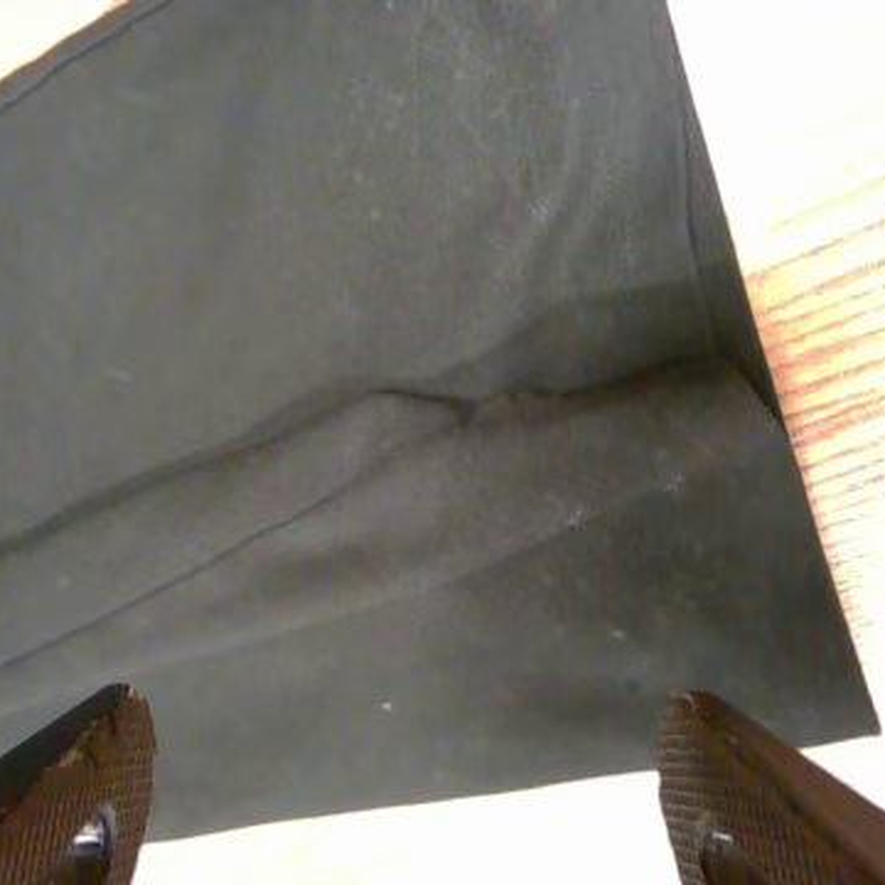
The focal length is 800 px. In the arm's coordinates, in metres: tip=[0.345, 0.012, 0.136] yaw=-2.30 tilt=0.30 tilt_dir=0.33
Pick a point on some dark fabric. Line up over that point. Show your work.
Dark fabric: pixel (232, 367)
Where the gripper would land: (537, 423)
Offset right in the picture: about -0.097 m
Offset up in the picture: about 0.011 m
Picture right, in the arm's axes = (cos(yaw), sin(yaw)) = (cos(-2.30), sin(-2.30)) = (-0.666, -0.746)
Picture up, in the arm's axes = (-sin(yaw), cos(yaw)) = (0.746, -0.666)
Move = offset right * picture right + offset up * picture up = -0.097 * (-0.666, -0.746) + 0.011 * (0.746, -0.666) = (0.073, 0.065) m
Target = tip + move = (0.345, 0.012) + (0.073, 0.065) = (0.418, 0.077) m
Distance to move = sqrt(0.073^2 + 0.065^2) = 0.098 m
Lined up already (within 0.02 m)? 0.098 >= 0.02, so no
